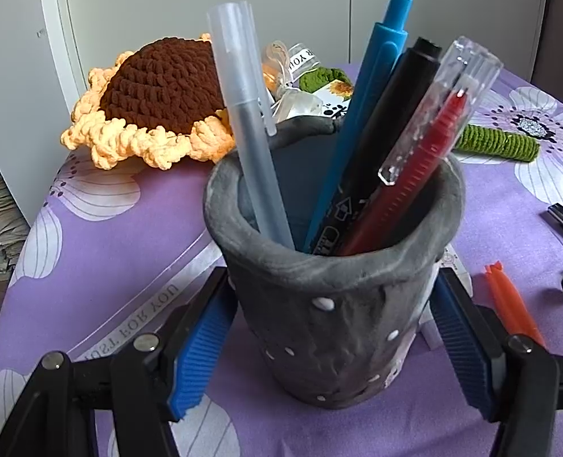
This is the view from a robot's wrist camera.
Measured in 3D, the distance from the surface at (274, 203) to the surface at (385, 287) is 43 mm.
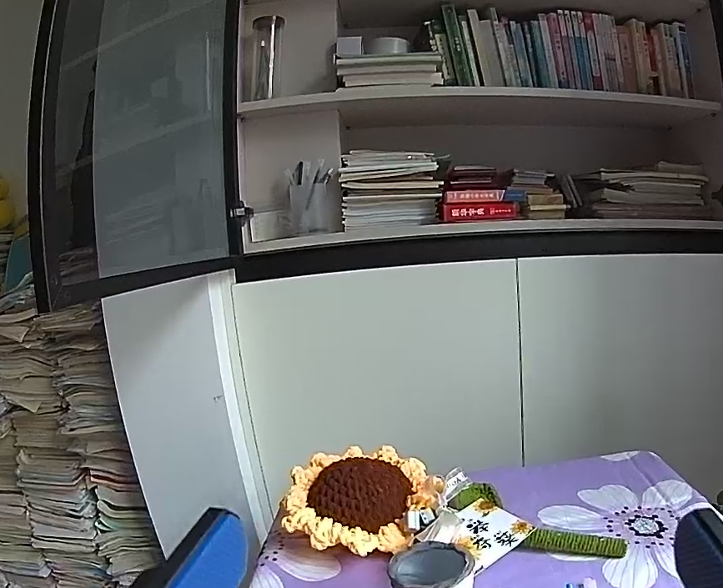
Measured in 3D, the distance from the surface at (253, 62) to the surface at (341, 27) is 228 mm.
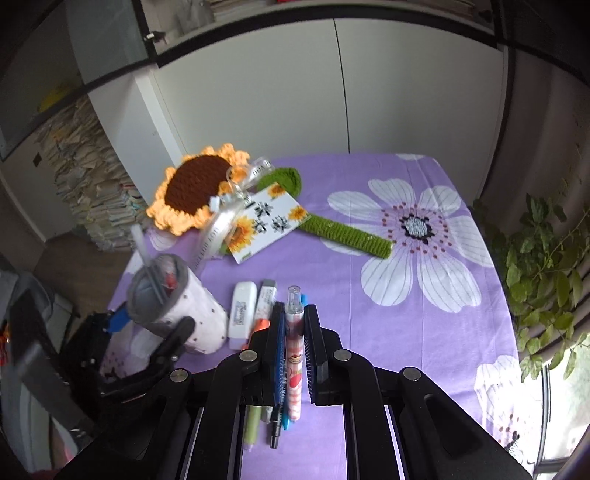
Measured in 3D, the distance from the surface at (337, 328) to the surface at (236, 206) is 192 mm.
